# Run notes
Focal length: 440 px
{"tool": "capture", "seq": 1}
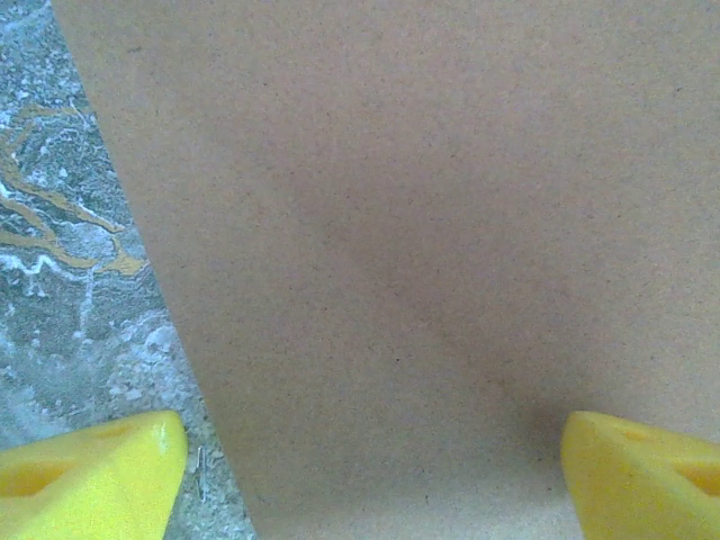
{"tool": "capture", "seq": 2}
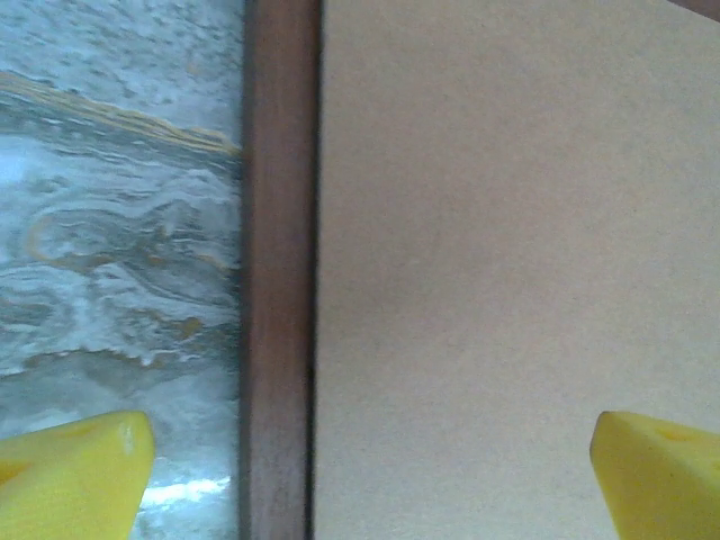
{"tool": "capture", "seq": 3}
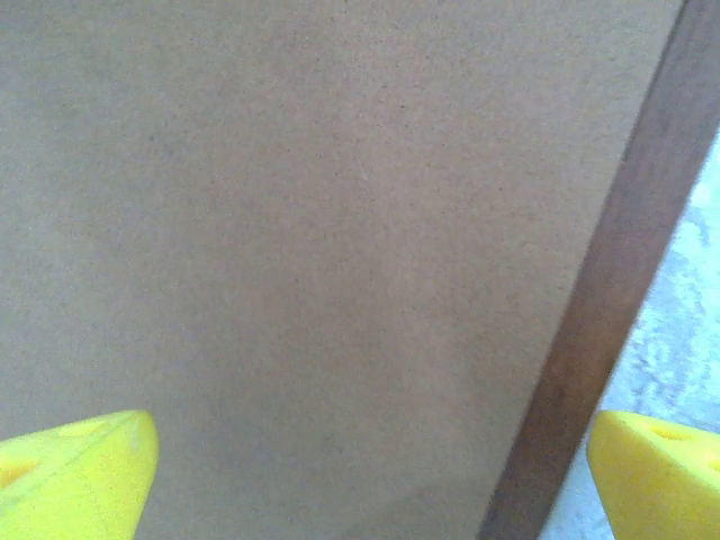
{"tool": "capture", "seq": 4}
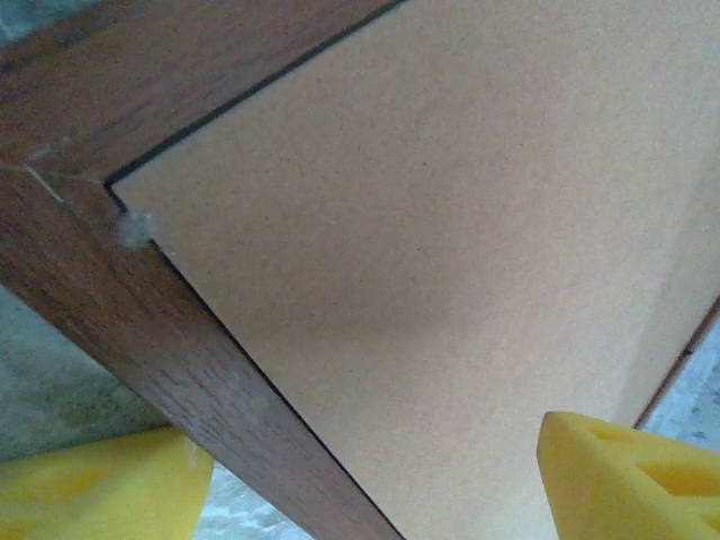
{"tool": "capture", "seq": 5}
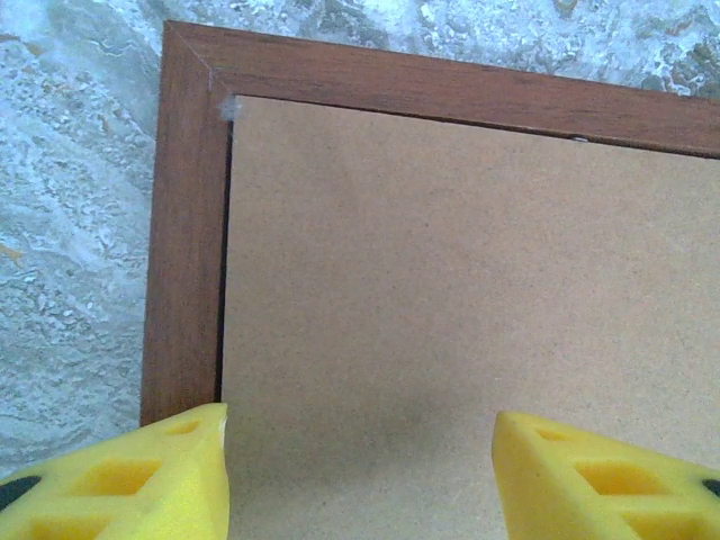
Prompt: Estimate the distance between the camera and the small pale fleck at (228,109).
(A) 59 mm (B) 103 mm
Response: (B) 103 mm

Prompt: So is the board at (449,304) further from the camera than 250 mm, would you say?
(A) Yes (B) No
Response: (B) No

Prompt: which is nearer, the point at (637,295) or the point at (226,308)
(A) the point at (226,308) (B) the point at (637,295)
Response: (A) the point at (226,308)

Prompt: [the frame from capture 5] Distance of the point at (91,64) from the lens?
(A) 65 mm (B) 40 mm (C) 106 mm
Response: (C) 106 mm

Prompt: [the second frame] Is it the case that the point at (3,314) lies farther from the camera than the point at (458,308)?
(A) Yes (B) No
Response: (B) No

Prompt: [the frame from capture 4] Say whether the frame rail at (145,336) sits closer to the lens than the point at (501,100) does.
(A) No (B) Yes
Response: (B) Yes

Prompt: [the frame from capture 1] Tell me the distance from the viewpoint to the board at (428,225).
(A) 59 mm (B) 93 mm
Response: (B) 93 mm

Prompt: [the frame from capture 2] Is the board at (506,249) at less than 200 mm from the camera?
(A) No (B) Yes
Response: (B) Yes

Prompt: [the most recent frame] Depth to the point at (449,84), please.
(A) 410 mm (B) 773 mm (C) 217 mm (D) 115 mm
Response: (D) 115 mm

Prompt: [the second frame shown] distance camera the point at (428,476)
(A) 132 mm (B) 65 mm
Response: (A) 132 mm

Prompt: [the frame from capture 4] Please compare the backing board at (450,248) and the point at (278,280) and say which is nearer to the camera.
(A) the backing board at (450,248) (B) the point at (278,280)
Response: (B) the point at (278,280)

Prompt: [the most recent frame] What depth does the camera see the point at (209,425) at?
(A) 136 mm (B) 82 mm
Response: (B) 82 mm

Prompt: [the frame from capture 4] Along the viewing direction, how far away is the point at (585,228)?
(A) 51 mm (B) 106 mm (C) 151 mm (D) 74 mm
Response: (C) 151 mm

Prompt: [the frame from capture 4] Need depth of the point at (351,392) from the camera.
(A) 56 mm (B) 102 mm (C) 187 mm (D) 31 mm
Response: (B) 102 mm

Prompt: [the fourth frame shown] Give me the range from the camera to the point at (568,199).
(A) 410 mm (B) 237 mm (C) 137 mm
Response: (C) 137 mm

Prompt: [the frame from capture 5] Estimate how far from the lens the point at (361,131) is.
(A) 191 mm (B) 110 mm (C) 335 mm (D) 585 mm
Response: (B) 110 mm

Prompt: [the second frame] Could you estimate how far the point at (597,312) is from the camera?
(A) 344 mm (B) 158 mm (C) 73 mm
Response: (B) 158 mm

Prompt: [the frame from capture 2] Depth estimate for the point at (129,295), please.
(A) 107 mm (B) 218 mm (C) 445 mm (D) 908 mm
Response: (A) 107 mm

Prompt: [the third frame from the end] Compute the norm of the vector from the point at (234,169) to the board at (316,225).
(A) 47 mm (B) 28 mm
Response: (B) 28 mm

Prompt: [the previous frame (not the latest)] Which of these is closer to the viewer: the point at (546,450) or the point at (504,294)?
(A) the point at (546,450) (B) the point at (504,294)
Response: (A) the point at (546,450)

